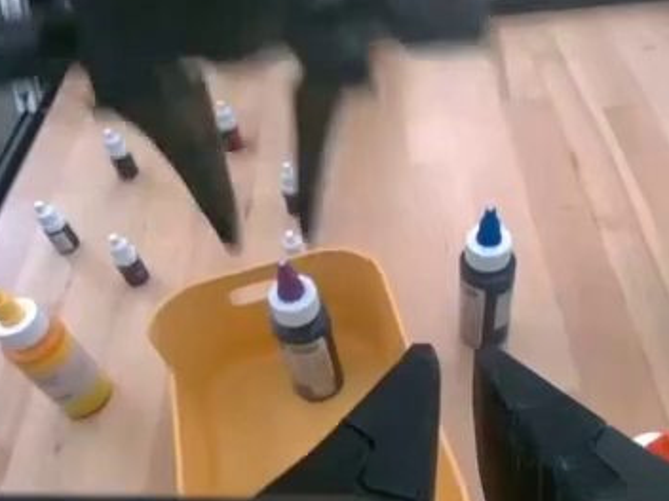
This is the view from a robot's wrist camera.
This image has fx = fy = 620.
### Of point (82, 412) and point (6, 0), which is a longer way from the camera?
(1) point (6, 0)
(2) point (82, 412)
1

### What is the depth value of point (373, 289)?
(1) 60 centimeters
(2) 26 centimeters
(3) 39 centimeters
3

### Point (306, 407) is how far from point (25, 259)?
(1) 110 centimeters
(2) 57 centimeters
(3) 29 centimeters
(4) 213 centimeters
3

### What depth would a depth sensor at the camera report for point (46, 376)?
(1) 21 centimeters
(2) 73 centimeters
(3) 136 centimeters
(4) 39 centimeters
4

